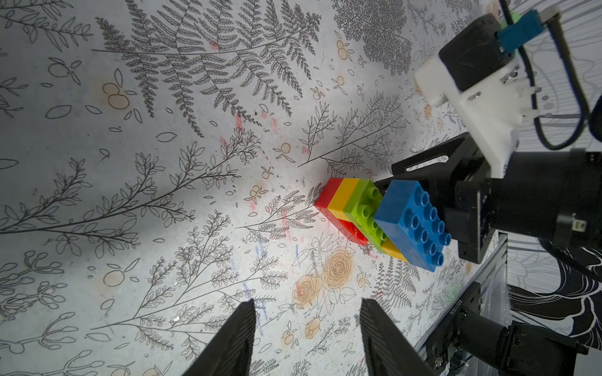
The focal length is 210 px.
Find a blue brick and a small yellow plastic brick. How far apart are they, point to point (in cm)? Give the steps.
Blue brick: pixel (406, 217), depth ≈ 13.1 cm
Small yellow plastic brick: pixel (348, 185), depth ≈ 17.9 cm
Difference in the image plane ≈ 3.2 cm
Depth difference = 17.9 - 13.1 = 4.8 cm
Straight-line distance = sqrt(difference in the image plane^2 + depth difference^2) = sqrt(3.2^2 + 4.8^2) = 5.8 cm
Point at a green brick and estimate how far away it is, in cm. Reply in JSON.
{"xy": [362, 205], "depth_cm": 16.0}
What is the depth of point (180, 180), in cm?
13.6
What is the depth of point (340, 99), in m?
0.206
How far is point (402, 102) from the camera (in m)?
0.263
